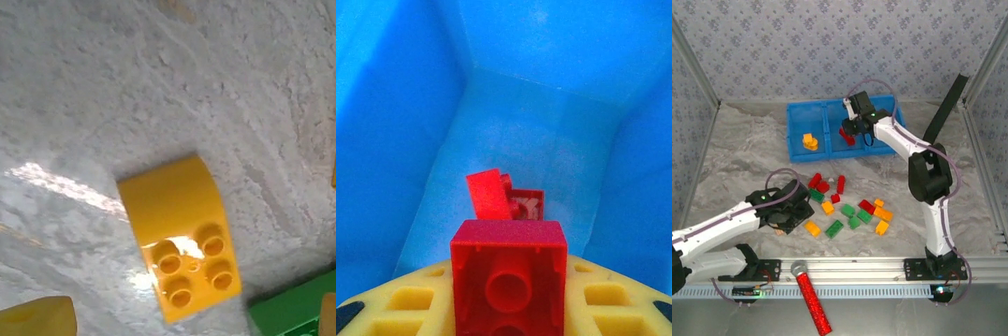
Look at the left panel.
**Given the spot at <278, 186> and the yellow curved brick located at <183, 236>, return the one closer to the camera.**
the yellow curved brick located at <183, 236>

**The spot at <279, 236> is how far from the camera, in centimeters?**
18.1 cm

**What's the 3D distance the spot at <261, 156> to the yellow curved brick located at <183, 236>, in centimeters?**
4.6 cm

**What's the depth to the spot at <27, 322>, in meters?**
0.078 m

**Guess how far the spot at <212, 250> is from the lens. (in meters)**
0.148 m

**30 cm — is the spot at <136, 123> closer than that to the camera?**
yes

